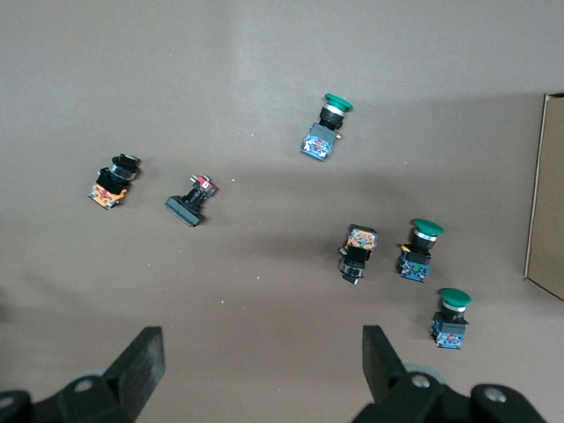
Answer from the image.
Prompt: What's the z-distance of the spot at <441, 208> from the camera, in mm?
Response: 456

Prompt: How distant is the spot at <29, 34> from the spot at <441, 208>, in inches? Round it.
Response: 23

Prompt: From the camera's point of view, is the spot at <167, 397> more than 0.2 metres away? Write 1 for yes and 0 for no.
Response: 1

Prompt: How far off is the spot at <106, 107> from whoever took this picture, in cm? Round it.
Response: 46

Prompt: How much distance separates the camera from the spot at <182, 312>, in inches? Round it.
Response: 20

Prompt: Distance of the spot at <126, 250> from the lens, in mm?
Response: 502

